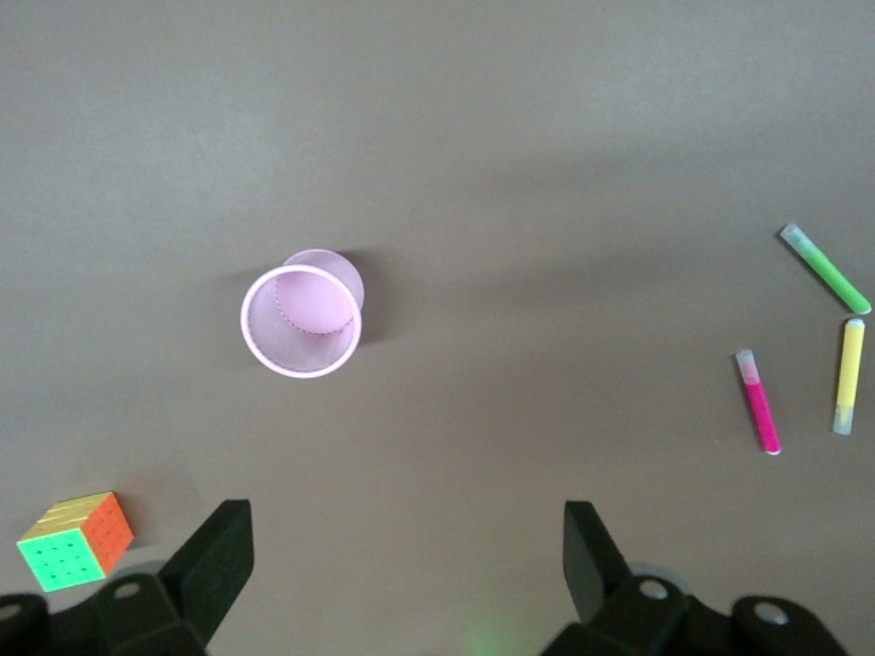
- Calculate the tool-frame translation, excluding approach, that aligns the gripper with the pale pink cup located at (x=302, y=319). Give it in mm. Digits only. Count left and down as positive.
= (+119, -47)
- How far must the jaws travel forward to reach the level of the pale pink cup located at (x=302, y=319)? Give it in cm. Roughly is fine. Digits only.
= 33
